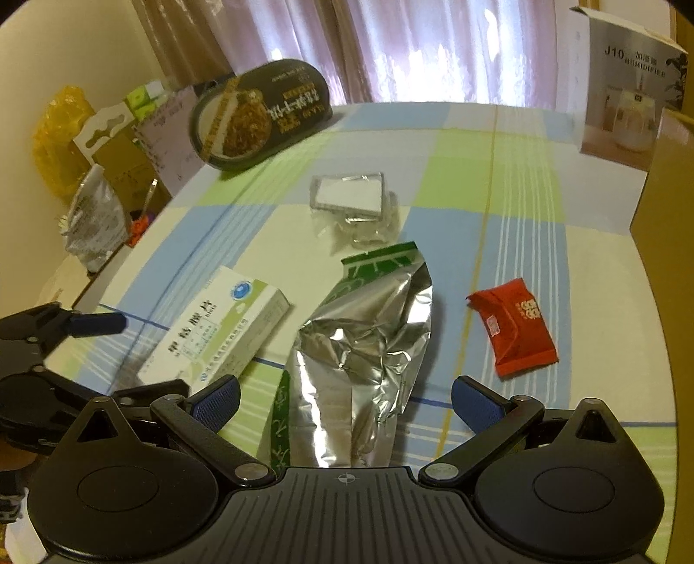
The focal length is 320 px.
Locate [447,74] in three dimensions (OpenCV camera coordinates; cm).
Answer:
(40.6, -89.2, 101.1)

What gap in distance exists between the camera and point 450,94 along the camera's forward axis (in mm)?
1078

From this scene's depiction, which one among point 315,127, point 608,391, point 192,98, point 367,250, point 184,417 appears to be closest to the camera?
point 184,417

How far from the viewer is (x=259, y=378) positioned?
0.22m

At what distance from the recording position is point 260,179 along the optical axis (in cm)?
38.7

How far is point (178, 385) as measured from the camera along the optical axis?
19.3cm

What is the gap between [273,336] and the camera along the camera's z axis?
0.24 meters

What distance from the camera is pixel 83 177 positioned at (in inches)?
37.61

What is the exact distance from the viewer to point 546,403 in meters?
0.16

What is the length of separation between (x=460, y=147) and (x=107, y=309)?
466 mm

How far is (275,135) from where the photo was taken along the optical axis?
1.332 ft

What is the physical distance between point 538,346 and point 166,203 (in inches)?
44.53

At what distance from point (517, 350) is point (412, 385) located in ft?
0.22

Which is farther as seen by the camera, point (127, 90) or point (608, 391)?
point (127, 90)

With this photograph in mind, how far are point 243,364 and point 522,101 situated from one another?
1.35m

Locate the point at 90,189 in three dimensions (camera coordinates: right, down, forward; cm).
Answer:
(-80.4, -34.9, 74.4)

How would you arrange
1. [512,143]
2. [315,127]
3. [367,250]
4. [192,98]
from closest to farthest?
[367,250]
[512,143]
[315,127]
[192,98]

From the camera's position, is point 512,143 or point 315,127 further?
point 315,127

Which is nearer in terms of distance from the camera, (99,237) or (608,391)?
(608,391)

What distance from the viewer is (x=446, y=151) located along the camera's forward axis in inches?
13.23

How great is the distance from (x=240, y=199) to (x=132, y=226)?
78.6 centimetres

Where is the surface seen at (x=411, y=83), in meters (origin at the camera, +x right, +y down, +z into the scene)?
(0.272, -0.884, 1.094)

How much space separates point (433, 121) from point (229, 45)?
4.344 feet
